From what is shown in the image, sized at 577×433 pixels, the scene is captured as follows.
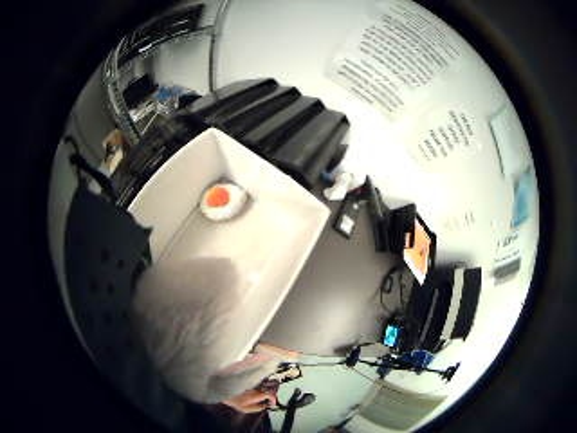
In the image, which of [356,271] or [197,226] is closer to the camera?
[197,226]

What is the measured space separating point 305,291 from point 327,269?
102mm

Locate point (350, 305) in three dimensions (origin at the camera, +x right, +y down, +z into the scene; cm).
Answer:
(20.9, 35.2, 40.0)

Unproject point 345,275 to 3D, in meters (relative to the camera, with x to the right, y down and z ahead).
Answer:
(0.187, 0.238, 0.437)

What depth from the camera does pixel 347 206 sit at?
20.88 inches

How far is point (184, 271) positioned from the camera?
0.806 feet

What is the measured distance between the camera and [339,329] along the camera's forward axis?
1.149ft

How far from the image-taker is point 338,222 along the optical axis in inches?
19.20

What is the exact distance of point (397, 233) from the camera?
20.78 inches

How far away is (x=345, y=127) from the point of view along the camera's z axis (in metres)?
0.439

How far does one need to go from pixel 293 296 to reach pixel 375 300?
366mm

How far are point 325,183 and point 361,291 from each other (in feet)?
1.534

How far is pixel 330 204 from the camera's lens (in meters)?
0.532

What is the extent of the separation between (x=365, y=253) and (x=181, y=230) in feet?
2.060

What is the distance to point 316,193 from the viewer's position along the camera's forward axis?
53.8cm

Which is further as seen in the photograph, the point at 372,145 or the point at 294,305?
the point at 372,145

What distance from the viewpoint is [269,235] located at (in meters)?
0.366

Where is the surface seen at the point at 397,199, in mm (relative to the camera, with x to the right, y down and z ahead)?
(563, -50, 615)

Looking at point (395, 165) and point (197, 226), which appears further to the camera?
point (395, 165)

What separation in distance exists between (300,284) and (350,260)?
21.3 centimetres

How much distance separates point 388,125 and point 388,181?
27.9 centimetres
